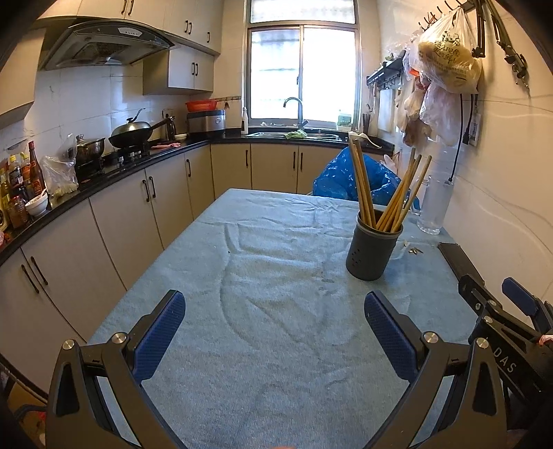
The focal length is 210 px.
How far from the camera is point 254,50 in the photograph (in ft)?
5.337

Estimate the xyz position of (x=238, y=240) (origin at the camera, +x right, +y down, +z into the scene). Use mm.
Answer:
(-74, 21, 430)

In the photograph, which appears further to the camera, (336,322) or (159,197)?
(159,197)

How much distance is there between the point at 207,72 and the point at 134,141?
46.73 inches

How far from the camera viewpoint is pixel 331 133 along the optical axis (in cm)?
176.2

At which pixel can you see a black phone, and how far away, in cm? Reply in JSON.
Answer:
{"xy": [456, 259], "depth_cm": 36.2}

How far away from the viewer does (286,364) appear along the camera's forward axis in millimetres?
211

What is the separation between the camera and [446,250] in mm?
393

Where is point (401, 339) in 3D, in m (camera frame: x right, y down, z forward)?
(0.050, 0.043, 0.065)

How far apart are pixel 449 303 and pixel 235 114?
221.6 centimetres

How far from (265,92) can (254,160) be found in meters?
0.931

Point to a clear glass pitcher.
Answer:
[436,207]

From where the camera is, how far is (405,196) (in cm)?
31.0

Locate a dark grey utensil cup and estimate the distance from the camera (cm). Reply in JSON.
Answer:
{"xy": [372, 247], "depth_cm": 30.2}

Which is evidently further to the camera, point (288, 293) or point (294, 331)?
point (288, 293)

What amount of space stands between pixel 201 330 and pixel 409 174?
1.314 ft

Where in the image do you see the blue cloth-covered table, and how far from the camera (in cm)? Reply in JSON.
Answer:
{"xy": [270, 276], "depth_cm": 34.2}

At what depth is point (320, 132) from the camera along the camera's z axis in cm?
175.2

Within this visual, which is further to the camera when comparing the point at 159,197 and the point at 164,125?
the point at 164,125

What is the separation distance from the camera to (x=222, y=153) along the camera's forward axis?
1.599 metres

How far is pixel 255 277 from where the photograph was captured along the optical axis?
33.9cm
